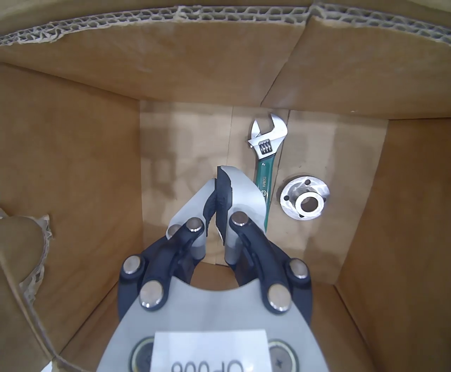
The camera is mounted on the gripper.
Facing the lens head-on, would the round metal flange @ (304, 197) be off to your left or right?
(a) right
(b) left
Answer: b
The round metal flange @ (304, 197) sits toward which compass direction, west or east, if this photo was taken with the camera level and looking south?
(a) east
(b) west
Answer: b
